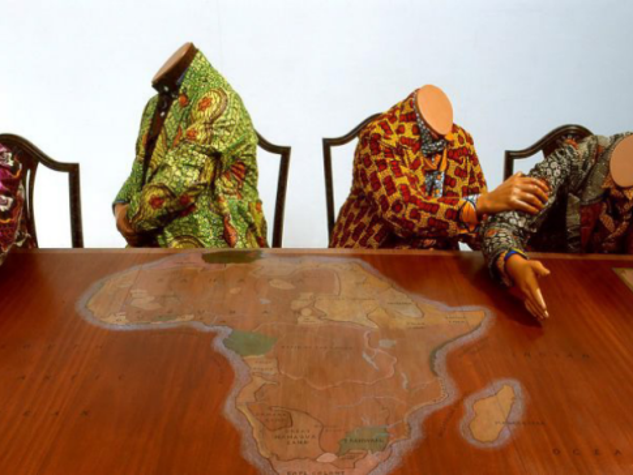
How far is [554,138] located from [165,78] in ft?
4.27

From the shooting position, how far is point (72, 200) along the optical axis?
2021 mm

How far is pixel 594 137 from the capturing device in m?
1.70

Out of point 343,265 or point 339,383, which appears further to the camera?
point 343,265

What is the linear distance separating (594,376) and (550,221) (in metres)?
0.66

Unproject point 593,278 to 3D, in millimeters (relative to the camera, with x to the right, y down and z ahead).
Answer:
(694, 103, 1614)

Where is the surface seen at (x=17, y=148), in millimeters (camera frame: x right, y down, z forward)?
(-972, -291, 2009)

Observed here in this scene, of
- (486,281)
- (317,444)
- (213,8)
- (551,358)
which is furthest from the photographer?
(213,8)

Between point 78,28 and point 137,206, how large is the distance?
4.93ft

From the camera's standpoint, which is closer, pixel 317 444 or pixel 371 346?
pixel 317 444

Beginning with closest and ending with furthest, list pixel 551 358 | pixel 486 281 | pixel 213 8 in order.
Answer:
pixel 551 358, pixel 486 281, pixel 213 8

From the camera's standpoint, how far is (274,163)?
3.41 metres

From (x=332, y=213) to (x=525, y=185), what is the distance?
88 centimetres

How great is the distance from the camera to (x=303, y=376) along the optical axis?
122 cm

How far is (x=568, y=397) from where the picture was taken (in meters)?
1.19

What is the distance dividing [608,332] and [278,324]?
718mm

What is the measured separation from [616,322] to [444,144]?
70 cm

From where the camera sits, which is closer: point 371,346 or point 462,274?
point 371,346

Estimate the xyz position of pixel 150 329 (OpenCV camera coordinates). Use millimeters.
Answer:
(-362, 201, 1362)

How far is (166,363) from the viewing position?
1253 mm

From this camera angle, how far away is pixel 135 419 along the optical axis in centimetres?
110

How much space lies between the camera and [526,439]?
1.08 m

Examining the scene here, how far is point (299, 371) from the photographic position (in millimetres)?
1236
